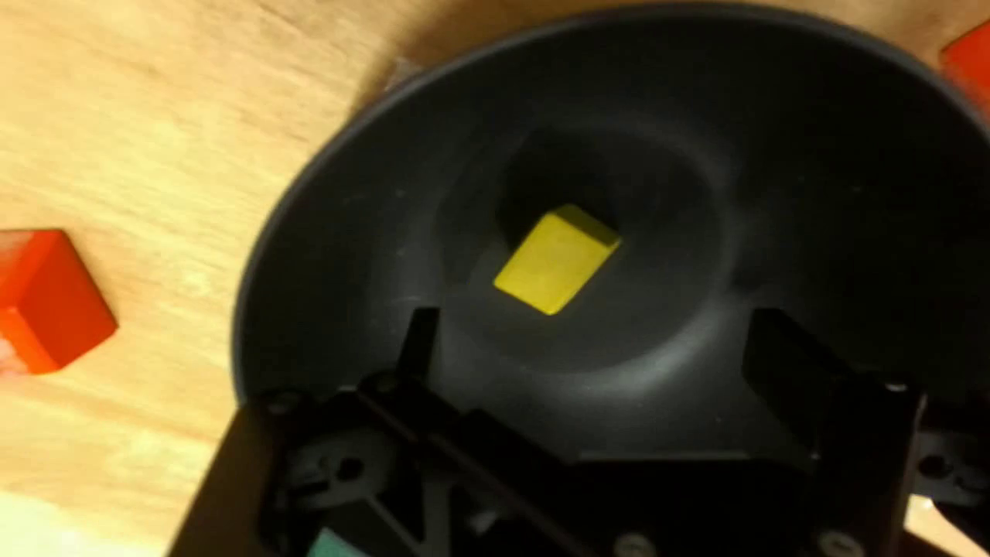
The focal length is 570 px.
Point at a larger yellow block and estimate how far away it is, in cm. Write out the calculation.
Position in the image: (565, 250)
Edges: (524, 302), (591, 217)
Apparent size = √((591 - 524)² + (302 - 217)²) = 108 px
Physical size ≈ 3.0 cm
Depth = focal length × physical size / apparent size = 570 × 3.0 / 108 = 15.8 cm
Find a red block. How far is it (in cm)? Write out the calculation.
Position in the image: (56, 319)
Edges: (58, 230), (58, 368)
Apparent size = 368 - 230 = 138 px
Physical size ≈ 4.1 cm
Depth = focal length × physical size / apparent size = 570 × 4.1 / 138 = 16.9 cm
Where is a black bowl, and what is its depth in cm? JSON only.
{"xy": [771, 149], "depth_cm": 14.2}
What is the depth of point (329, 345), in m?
0.15
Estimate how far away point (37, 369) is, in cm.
16.1
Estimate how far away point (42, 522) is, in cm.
24.9
